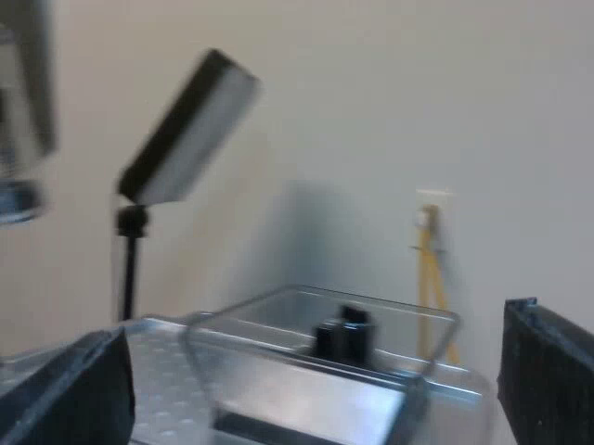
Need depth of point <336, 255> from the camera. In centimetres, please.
About 125.3 cm
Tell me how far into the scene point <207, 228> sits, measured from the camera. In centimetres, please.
About 138.6 cm
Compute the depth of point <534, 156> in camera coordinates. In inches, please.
About 42.1 in
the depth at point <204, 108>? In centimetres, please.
About 95.2 cm
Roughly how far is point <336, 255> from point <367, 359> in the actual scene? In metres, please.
About 0.888 m
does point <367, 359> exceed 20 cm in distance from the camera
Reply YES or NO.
YES
